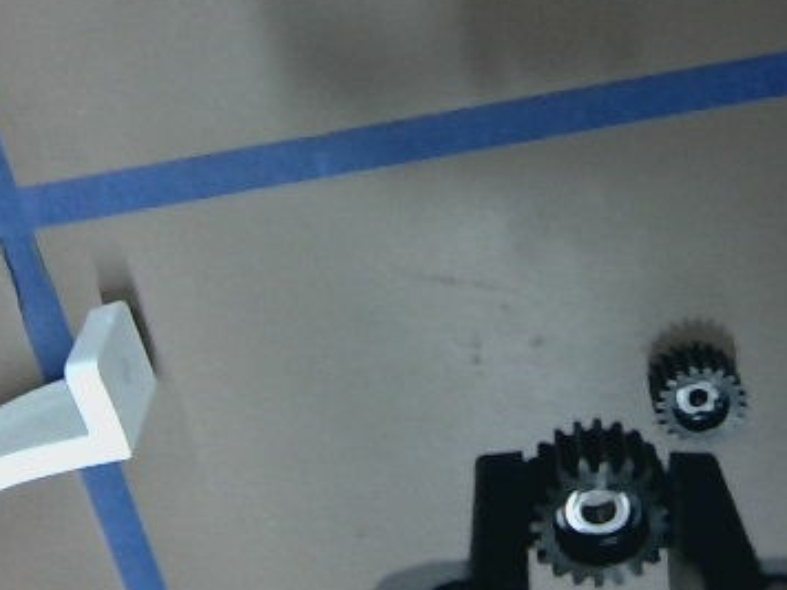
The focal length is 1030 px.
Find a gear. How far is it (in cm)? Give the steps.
Pixel: (602, 487)
Endpoints: (600, 423), (600, 584)
Size in the image = 584 - 423 = 161 px
True size ≈ 2.5 cm
Distance = focal length * true size / size in the image = 1030 * 2.5 / 161 = 16.0 cm
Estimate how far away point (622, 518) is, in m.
0.155
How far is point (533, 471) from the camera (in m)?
0.156
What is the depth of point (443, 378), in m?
0.243
